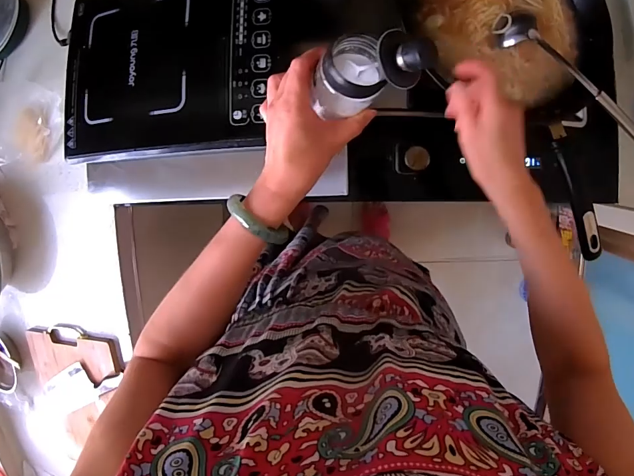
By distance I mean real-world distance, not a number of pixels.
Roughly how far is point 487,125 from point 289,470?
12.46 inches

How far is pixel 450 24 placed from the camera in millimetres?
508

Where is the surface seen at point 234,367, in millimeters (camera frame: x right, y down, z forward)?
(-65, 100, 303)

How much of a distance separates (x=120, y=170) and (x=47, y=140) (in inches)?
10.87

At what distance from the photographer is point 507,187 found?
1.148 ft

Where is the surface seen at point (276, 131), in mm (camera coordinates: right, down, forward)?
(-38, -96, 365)

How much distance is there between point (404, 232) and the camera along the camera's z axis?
1562mm

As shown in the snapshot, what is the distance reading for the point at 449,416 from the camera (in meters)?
0.237

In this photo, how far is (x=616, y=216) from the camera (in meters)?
0.737

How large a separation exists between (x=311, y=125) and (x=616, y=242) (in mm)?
897

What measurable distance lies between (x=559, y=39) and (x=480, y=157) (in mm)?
346

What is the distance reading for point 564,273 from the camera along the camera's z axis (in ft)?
1.131

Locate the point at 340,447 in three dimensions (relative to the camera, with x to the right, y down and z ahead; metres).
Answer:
(0.012, 0.124, 0.220)

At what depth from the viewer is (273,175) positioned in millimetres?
366

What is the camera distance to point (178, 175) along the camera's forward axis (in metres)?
0.573

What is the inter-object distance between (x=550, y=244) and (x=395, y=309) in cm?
18.3

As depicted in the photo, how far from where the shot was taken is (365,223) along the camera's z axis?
1.367 m
